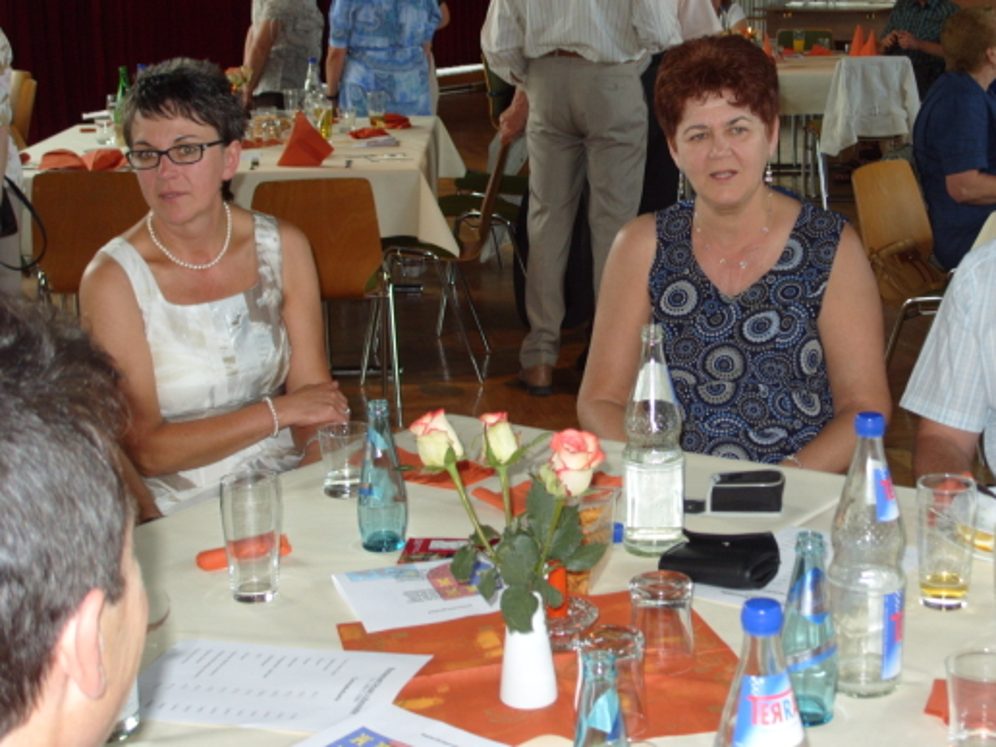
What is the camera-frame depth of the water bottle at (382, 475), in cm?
221.4
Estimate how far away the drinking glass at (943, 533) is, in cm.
197.9
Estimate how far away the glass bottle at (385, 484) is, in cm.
221.4
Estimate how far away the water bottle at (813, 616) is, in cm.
176.1
